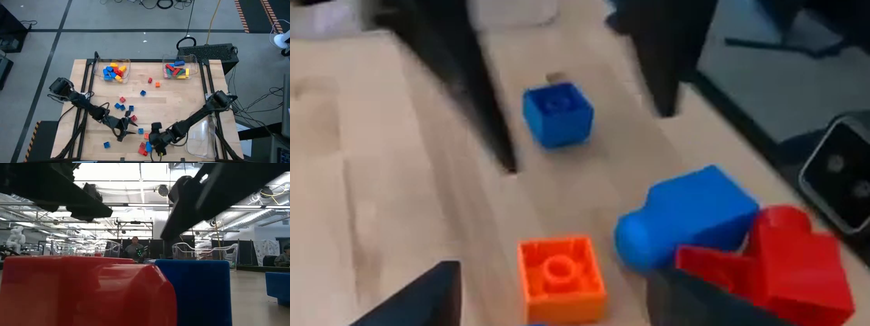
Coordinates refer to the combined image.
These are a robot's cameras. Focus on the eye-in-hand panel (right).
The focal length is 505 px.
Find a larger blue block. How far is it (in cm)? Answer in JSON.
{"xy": [692, 216], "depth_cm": 22.0}
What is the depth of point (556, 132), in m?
0.29
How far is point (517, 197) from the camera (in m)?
0.27
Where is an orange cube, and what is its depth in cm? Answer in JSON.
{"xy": [563, 278], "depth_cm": 21.6}
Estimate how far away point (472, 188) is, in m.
0.27
